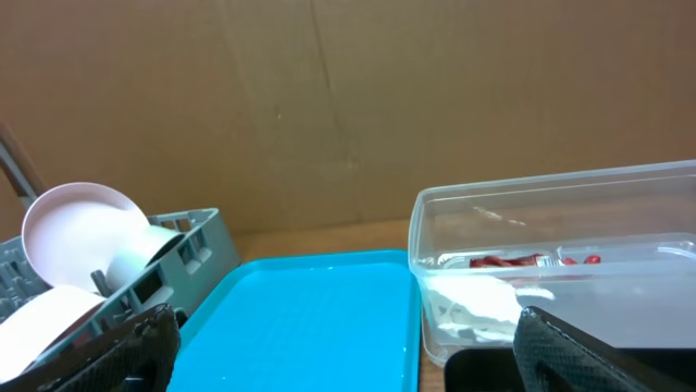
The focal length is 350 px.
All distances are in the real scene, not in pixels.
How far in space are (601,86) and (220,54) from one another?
58.4 cm

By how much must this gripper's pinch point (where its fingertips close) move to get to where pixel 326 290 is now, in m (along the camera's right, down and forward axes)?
(-0.025, 0.095, 0.387)

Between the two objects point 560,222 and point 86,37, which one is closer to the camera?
point 560,222

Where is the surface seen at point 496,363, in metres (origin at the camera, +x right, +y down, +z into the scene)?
(0.124, 0.138, 0.287)

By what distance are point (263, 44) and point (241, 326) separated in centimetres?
42.3

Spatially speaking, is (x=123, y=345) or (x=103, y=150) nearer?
(x=123, y=345)

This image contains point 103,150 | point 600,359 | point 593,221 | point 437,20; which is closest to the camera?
point 600,359

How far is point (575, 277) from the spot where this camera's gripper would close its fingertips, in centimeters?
25.6

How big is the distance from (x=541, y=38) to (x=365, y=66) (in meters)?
0.25

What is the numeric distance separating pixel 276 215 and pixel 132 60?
0.37 m

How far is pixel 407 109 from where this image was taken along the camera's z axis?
22.11 inches

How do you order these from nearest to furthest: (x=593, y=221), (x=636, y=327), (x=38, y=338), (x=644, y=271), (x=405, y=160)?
(x=644, y=271) < (x=636, y=327) < (x=38, y=338) < (x=593, y=221) < (x=405, y=160)

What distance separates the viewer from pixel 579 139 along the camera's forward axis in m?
0.53

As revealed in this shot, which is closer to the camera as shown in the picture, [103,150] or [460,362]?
[460,362]

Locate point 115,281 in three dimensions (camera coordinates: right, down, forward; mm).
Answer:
(-293, 111, 447)

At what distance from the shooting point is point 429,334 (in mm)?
354

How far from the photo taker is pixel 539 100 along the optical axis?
1.705 feet

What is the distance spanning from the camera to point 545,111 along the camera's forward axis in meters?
0.52

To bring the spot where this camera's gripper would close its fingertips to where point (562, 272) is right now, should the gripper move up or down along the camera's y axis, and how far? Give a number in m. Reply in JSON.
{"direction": "down", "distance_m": 0.026}

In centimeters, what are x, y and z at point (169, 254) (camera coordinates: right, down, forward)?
(-23.3, 7.9, 46.7)

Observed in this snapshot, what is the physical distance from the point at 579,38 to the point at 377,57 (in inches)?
10.91

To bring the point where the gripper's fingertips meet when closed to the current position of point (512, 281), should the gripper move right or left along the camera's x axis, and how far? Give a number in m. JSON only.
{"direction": "right", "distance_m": 0.138}

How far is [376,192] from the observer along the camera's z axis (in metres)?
0.63

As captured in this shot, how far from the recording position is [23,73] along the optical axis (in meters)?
0.67

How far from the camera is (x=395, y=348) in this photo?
359 mm

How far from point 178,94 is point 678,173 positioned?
2.336 ft

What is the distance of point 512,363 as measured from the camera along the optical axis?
284mm
